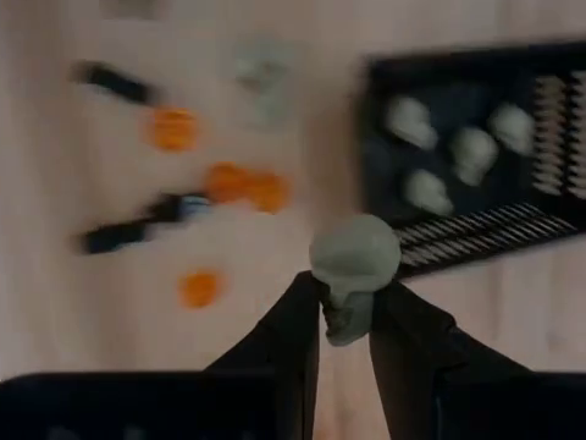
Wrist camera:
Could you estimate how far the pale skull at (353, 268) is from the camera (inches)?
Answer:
4.0 in.
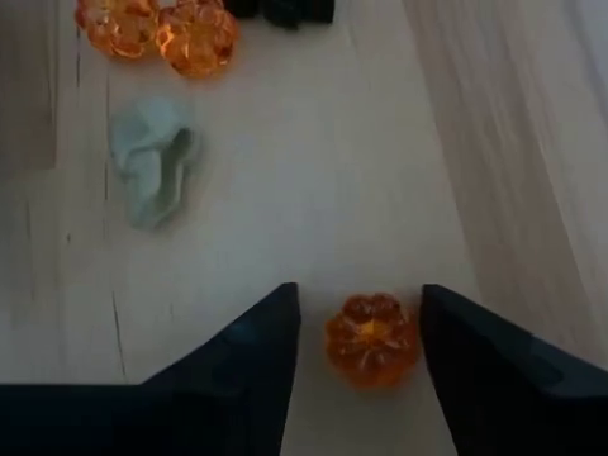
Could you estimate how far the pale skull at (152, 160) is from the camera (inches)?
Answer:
4.1 in.
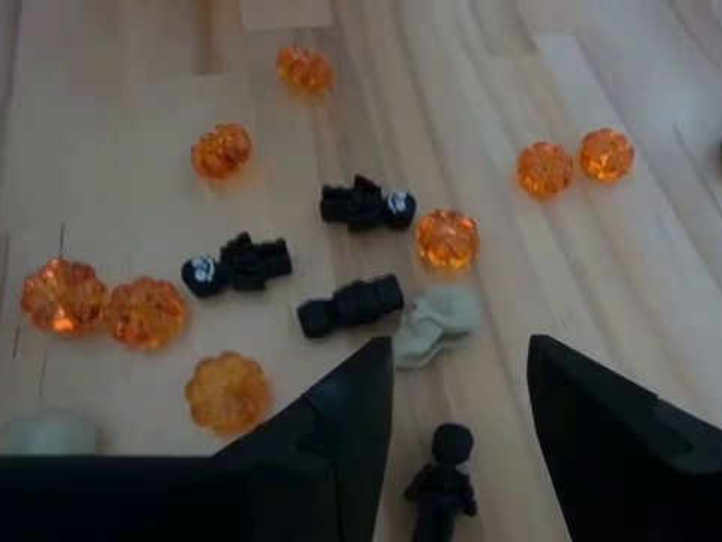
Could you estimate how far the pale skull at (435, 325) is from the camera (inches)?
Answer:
6.0 in.
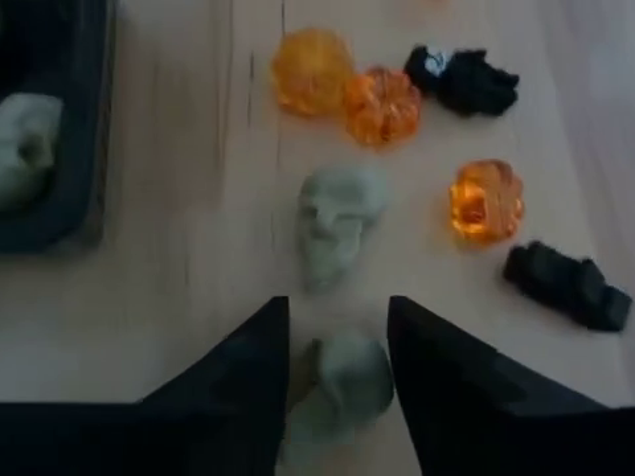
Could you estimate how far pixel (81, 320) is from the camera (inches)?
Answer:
4.0 in.
